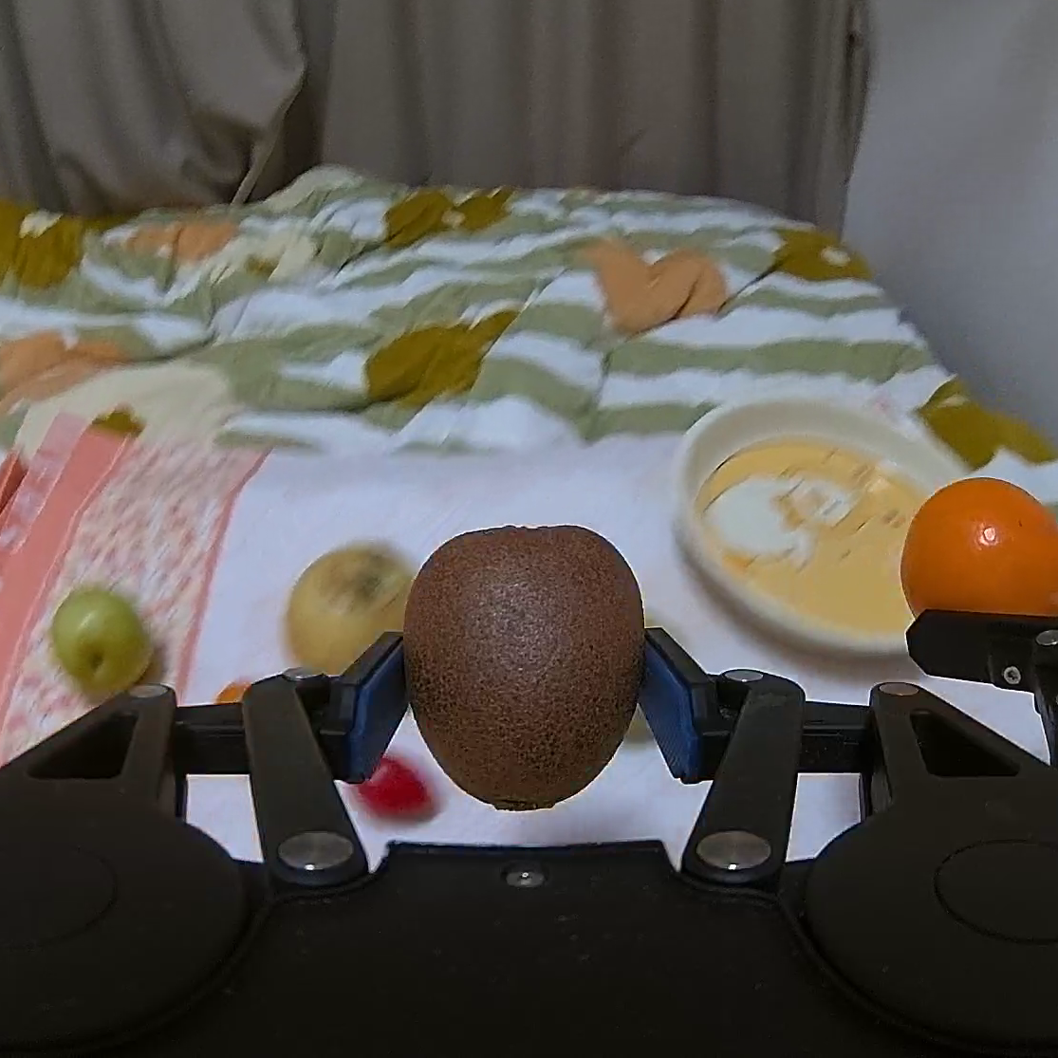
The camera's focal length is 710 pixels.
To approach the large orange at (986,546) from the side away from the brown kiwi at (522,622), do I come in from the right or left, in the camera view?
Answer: right
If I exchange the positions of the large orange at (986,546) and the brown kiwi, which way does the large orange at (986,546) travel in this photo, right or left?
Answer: left
